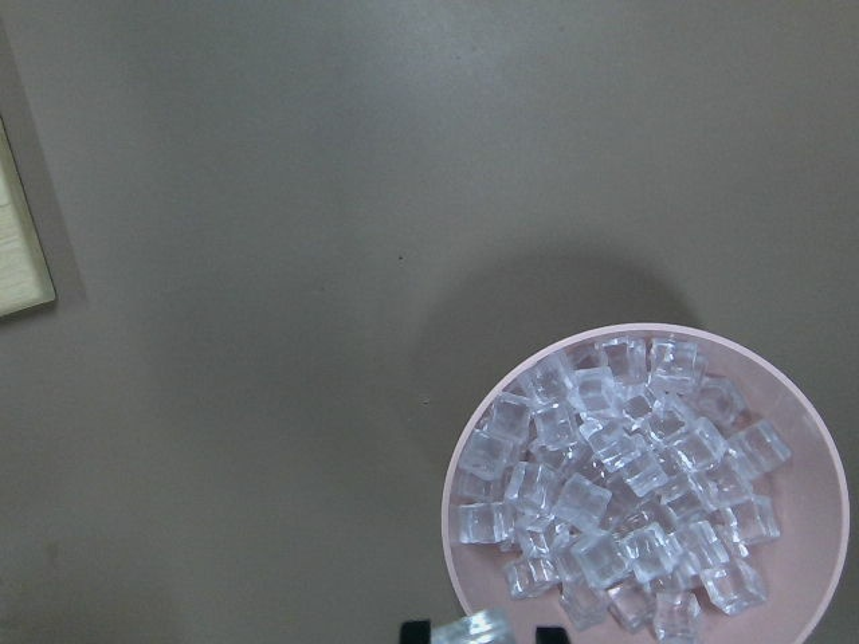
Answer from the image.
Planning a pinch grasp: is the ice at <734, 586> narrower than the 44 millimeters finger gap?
yes

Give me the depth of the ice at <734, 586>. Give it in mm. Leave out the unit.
339

